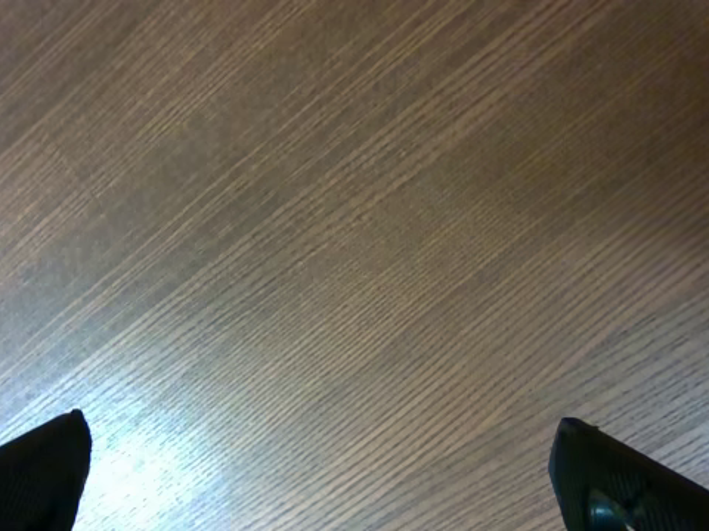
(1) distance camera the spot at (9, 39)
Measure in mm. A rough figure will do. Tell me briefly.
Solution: About 242 mm from the camera.
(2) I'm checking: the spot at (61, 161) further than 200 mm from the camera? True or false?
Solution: true
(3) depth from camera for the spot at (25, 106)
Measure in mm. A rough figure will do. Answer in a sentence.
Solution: The camera is 240 mm from the spot at (25, 106).
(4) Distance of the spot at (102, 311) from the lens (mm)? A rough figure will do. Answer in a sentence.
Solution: It's 234 mm away.
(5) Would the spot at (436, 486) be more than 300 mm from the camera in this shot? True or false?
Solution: false
